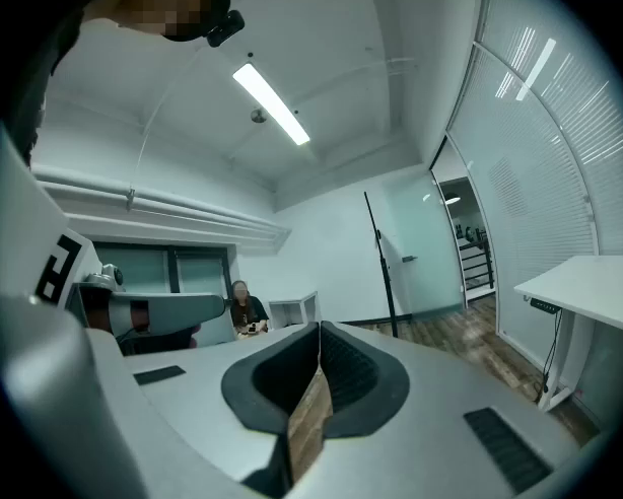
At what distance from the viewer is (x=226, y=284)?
2.449m

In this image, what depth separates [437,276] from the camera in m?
1.961

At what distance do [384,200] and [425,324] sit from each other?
6.924 feet

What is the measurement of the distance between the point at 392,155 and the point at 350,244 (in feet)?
6.128

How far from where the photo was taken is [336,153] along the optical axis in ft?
9.368

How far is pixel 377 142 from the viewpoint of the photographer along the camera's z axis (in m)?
2.482

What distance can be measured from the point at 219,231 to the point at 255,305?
4.172 feet

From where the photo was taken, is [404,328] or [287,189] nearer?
[404,328]

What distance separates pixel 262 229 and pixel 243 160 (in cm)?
140.4

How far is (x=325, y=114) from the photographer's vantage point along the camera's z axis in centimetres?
203.1

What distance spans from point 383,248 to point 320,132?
7.826 ft

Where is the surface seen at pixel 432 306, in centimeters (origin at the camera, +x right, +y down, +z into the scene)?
(193.8, 93.5, 198.1)

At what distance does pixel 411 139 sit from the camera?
2153mm

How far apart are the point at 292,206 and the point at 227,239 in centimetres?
152.7

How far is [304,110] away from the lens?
1901 millimetres

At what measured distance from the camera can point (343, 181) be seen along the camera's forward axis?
9.110 feet

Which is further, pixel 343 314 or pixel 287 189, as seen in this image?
pixel 287 189

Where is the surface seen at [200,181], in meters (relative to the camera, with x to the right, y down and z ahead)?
(-1.693, -1.027, 1.937)

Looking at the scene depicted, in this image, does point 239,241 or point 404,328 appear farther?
point 239,241

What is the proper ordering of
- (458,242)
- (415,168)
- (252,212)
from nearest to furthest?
1. (458,242)
2. (415,168)
3. (252,212)

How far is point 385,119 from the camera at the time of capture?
6.851 ft

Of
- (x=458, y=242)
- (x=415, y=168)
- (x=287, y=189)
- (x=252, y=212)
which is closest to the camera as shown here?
(x=458, y=242)

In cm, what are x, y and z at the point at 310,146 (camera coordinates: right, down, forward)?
(-2.6, -200.5, 265.0)
